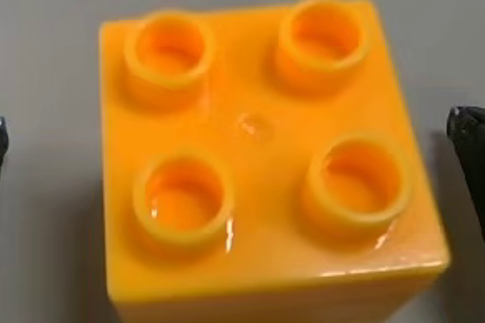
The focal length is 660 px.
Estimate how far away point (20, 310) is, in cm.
9.5
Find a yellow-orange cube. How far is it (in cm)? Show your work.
Location: (264, 175)
Edges: (104, 193), (422, 162)
Apparent size = sqrt((422 - 104)^2 + (193 - 162)^2) = 320 px
Physical size: about 3.6 cm
Distance from the camera = focal length * physical size / apparent size = 660 * 3.6 / 320 = 7.4 cm
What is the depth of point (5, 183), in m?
0.10
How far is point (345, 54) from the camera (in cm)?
8.3
